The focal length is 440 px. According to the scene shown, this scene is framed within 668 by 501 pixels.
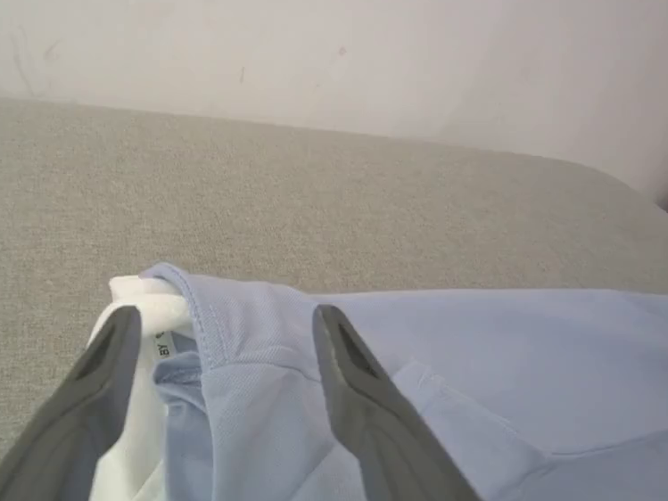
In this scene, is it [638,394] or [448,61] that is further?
[448,61]

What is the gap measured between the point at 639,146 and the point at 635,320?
772mm

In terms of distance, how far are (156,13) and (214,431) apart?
19.42 inches

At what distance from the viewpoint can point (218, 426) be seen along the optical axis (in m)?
0.153

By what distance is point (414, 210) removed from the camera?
369 millimetres

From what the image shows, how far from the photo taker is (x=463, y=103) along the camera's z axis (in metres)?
0.742

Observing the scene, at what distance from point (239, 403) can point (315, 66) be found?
0.534 m

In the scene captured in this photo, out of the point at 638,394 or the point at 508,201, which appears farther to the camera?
the point at 508,201

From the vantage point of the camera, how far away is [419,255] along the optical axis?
12.79 inches

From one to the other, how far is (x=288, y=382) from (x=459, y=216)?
9.89 inches

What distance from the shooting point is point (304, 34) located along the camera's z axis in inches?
22.13

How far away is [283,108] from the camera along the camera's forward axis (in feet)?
2.053

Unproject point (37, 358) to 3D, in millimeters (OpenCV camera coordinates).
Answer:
(-131, 49, 174)

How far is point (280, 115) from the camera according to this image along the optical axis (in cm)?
63.0

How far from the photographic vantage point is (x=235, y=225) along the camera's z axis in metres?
0.285

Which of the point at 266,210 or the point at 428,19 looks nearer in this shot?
the point at 266,210

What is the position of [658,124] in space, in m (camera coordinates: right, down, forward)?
(0.603, -0.238, 0.945)

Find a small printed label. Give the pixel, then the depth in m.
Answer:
[162,349], 0.171 m
